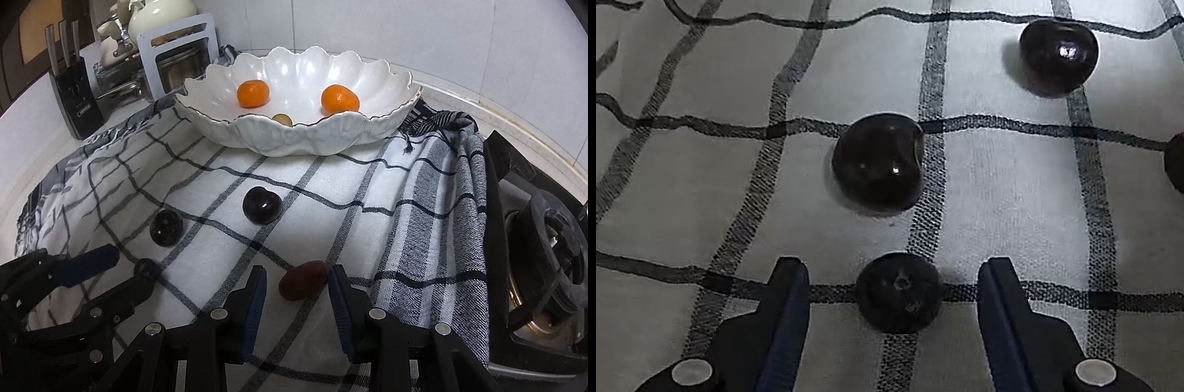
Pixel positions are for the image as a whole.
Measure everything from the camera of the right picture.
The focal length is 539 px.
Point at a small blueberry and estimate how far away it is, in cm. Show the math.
Position in the image: (899, 293)
Edge pixels: (859, 309), (939, 278)
Apparent span = √((939 - 859)² + (309 - 278)²) = 86 px
Physical span ≈ 2.2 cm
Depth = focal length × physical span / apparent span = 539 × 2.2 / 86 = 13.8 cm
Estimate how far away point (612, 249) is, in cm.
14.8
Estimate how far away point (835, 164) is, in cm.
15.4
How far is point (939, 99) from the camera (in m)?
0.189
